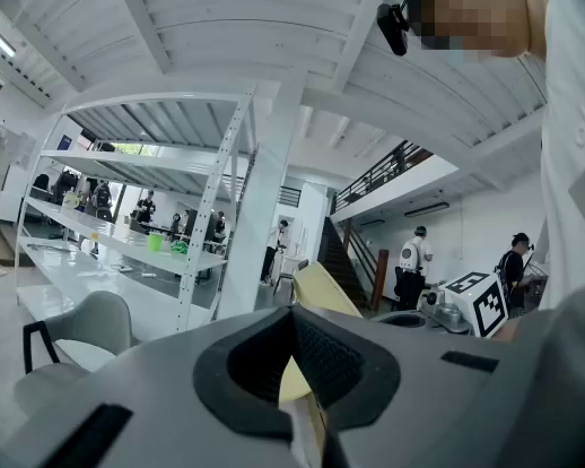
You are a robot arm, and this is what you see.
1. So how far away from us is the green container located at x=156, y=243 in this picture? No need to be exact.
66 cm.
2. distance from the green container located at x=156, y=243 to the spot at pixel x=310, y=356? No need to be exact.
86 cm.
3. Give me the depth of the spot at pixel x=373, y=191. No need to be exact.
418 cm.
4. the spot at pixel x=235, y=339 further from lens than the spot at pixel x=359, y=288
No.
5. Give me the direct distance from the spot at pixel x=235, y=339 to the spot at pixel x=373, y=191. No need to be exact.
478 cm.
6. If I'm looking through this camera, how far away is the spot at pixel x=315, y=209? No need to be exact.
338 cm.
